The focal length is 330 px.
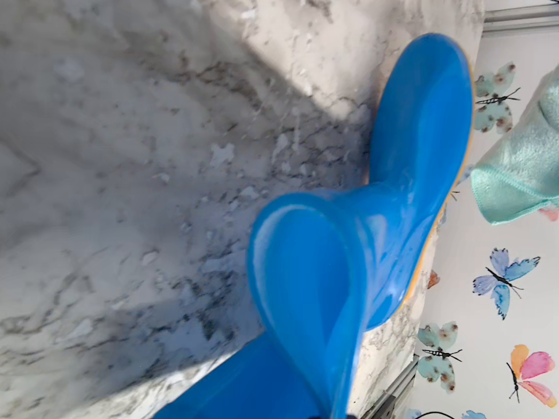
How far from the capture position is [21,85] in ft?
0.364

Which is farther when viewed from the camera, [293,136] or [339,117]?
[339,117]

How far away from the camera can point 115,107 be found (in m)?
0.131

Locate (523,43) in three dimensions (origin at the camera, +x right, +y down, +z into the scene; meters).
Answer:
(0.535, -0.341, 0.689)

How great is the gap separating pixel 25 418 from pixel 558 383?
83.0cm

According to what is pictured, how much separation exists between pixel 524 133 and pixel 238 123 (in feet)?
0.803

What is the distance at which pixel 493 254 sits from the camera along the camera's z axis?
2.194ft

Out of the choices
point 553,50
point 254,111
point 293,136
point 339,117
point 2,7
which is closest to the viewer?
point 2,7

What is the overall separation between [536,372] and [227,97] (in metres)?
0.787

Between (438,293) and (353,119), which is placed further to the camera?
(438,293)

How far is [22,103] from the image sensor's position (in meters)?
0.111

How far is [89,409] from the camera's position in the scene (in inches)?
5.35

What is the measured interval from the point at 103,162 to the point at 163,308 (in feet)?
0.214

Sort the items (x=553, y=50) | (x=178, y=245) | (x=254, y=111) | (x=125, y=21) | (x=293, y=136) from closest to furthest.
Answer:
1. (x=125, y=21)
2. (x=178, y=245)
3. (x=254, y=111)
4. (x=293, y=136)
5. (x=553, y=50)

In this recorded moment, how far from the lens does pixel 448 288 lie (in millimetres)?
712

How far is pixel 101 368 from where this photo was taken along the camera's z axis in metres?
0.138

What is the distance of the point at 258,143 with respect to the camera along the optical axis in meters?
0.192

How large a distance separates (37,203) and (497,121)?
0.838 metres

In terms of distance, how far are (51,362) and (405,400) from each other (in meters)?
0.747

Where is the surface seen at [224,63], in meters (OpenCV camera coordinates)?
(-0.024, -0.064, 0.166)

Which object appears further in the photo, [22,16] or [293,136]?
[293,136]

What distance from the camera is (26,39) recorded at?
0.363 ft

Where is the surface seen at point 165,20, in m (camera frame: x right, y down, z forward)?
(-0.043, -0.068, 0.142)
